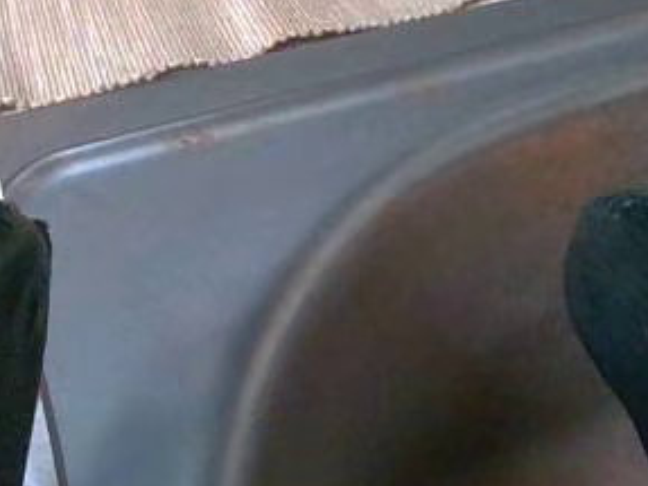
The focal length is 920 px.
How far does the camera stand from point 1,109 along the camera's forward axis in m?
0.198

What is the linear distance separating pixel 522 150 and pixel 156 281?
0.092m

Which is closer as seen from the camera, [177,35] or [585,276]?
[585,276]

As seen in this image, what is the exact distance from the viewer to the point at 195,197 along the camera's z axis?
179 millimetres

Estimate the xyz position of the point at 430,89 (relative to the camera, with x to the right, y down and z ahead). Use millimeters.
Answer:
(24, -35, 203)

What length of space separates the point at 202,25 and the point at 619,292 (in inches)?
5.88

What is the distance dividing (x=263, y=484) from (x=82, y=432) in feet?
0.099

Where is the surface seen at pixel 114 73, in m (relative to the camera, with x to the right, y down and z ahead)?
(-0.049, -0.040, 0.206)

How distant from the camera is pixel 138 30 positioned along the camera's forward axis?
0.718 ft

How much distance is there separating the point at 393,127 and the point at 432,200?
0.057 ft

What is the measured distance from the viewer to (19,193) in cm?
17.9

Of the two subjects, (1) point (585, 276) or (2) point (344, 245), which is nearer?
(1) point (585, 276)

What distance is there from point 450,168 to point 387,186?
0.059ft

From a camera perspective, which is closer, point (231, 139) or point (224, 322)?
point (224, 322)

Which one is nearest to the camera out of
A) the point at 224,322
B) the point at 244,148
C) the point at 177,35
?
the point at 224,322

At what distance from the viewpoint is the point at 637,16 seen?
0.728 ft

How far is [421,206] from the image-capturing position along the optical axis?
19.3 cm

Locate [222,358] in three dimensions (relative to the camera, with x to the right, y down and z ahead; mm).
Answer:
(-17, 19, 155)

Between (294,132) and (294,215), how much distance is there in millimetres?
24

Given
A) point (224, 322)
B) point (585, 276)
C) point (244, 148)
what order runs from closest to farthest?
point (585, 276)
point (224, 322)
point (244, 148)

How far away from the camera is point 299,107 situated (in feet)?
0.649

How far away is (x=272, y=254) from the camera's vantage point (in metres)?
0.171

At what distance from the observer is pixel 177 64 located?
8.19 inches
